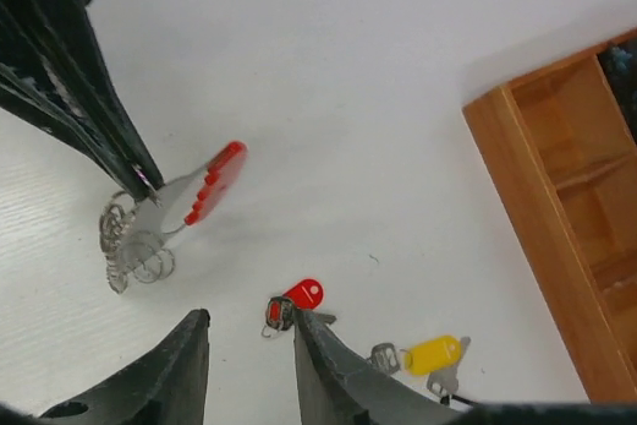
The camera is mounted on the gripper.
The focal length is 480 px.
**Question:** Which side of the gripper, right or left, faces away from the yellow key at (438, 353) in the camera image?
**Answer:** left

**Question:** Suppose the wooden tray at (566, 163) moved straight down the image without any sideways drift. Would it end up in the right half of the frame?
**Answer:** yes

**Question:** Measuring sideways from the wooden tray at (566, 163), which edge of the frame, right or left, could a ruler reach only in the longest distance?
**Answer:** left

